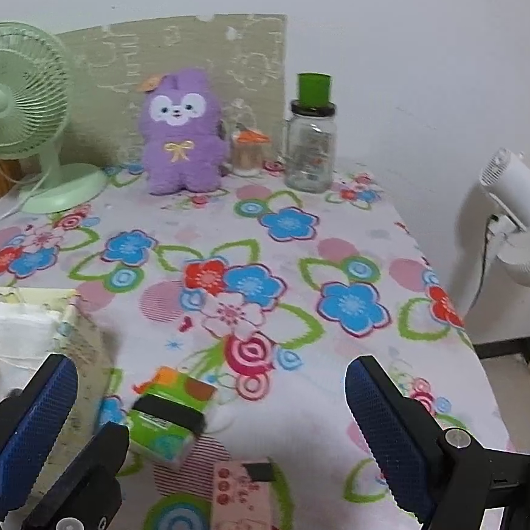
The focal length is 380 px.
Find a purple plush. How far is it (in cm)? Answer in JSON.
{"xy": [180, 131], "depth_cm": 57.0}
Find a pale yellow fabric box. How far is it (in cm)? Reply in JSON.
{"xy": [86, 353], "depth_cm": 26.8}
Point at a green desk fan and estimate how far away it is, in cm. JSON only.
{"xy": [7, 101], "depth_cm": 43.3}
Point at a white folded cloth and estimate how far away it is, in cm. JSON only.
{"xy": [19, 329], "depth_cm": 25.6}
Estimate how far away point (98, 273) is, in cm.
44.8
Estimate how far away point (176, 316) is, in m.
0.382
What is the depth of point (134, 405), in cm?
27.0
